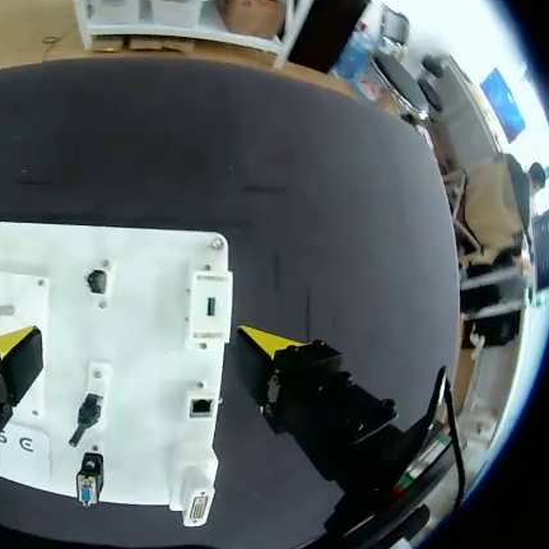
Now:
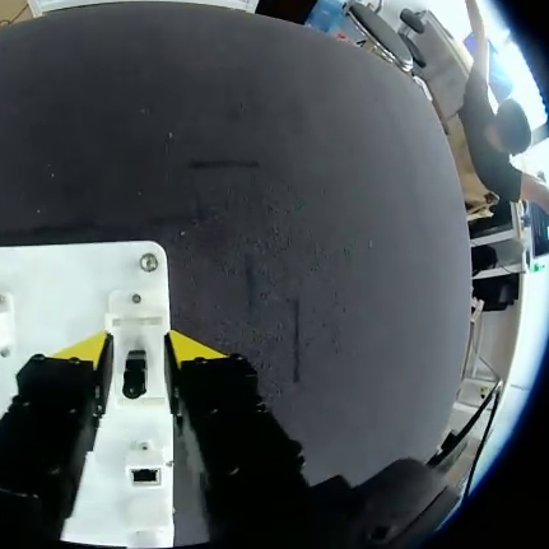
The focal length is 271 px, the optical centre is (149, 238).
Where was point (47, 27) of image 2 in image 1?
[135, 65]
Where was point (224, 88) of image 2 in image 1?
[267, 136]
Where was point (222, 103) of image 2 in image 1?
[264, 147]
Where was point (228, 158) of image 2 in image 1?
[267, 186]
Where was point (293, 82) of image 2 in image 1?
[314, 133]
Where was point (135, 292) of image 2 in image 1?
[206, 263]
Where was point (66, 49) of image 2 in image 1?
[154, 88]
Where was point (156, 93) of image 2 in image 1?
[221, 135]
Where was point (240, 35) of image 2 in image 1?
[280, 94]
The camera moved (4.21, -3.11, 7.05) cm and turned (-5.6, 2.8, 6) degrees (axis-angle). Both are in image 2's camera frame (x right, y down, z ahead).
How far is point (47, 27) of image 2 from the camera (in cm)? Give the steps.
Match in image 1: (135, 65)
Lens distortion: too large to triangulate
Estimated depth ~ 17.6 cm
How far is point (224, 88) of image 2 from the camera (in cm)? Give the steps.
Match in image 1: (267, 136)
Lens distortion: too large to triangulate
Estimated depth ~ 16.8 cm
